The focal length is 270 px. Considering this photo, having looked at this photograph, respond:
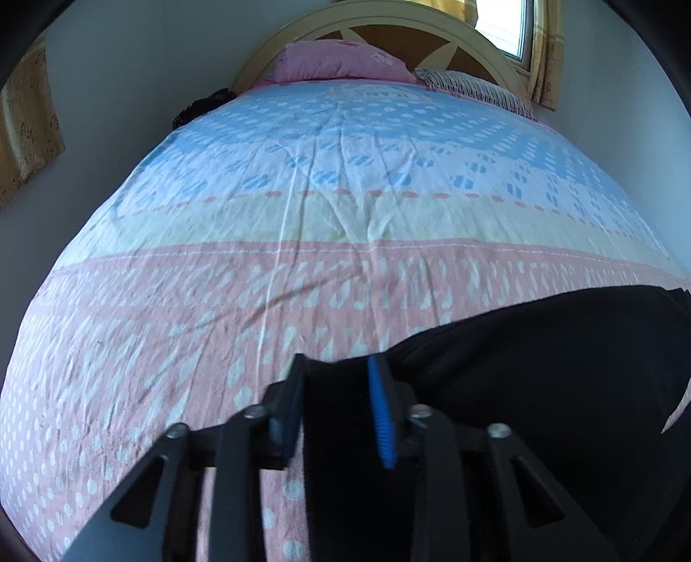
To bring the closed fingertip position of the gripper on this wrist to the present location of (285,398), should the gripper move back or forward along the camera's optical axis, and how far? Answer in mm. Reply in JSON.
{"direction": "back", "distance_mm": 49}

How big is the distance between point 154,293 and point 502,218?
297mm

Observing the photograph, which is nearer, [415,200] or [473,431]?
[473,431]

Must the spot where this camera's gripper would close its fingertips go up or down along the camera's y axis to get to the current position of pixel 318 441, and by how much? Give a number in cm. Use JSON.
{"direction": "down", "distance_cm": 2.6}

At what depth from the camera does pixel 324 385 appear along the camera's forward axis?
11.2 cm

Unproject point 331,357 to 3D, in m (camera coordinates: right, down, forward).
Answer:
(-0.003, 0.031, 0.130)

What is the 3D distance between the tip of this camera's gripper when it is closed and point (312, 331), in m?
0.022

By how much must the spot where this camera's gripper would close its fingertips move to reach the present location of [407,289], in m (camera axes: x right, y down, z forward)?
(0.043, -0.038, 0.027)

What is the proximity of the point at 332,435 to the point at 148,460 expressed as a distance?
7.4 centimetres

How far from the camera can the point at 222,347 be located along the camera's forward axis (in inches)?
5.15

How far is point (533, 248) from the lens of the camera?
0.184 m

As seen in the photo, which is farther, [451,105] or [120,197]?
[451,105]

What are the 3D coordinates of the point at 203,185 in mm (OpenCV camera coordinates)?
(-146, -118, 242)

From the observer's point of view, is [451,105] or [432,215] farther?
[451,105]

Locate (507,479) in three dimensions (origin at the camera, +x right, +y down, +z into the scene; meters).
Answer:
(0.042, 0.045, 0.043)

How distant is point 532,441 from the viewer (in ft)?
0.292

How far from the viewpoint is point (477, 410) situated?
0.103 meters

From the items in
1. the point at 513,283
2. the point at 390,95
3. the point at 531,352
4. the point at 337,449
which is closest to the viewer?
the point at 337,449

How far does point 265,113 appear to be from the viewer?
455 millimetres

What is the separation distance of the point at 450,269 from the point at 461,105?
829 millimetres

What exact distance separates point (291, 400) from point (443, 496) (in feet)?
0.184

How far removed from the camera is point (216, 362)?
0.125m

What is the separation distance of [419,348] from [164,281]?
170mm

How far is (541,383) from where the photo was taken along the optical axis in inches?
4.21

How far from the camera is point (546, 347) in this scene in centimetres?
12.0

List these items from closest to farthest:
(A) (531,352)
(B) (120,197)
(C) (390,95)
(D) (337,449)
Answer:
(D) (337,449) < (A) (531,352) < (B) (120,197) < (C) (390,95)

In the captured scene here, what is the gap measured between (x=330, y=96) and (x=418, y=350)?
726mm
